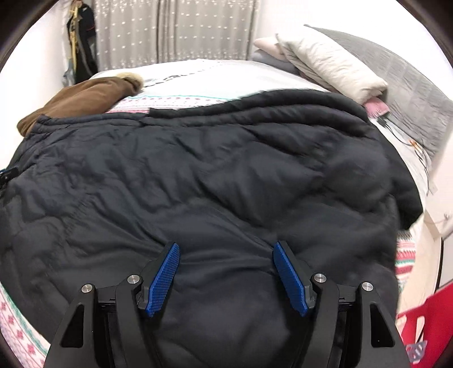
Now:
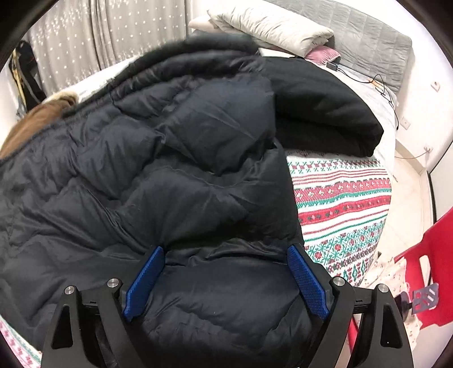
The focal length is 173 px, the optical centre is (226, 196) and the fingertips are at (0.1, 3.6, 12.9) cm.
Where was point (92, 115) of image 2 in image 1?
[215, 132]
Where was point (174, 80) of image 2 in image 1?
[319, 127]
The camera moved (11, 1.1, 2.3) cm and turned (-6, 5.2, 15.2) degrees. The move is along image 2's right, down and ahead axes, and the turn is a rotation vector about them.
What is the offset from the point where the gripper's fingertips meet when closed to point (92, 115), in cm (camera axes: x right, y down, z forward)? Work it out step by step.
In image 1: (215, 132)
Lens distortion: too large to triangulate
Estimated depth ≈ 13.5 cm
Right of the camera ≈ -15.1 cm
Down from the camera ≈ -9.1 cm
From the fingertips = (right, down, depth) - fingertips = (-15.1, -9.1, 13.5) - (0.1, 3.6, 12.9) = (-15.2, -12.7, 0.6) cm
Would closing now pinch that exact spot? no
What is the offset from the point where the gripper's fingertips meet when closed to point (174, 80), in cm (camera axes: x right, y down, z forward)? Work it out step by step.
In image 1: (319, 127)
Lens distortion: too large to triangulate
Estimated depth ≈ 13.4 cm
Right of the camera ≈ -5.0 cm
Down from the camera ≈ -11.2 cm
From the fingertips = (right, down, depth) - fingertips = (-5.0, -11.2, 13.4) - (0.1, 3.6, 12.9) = (-5.1, -14.8, 0.5) cm
Would closing now pinch that exact spot? no
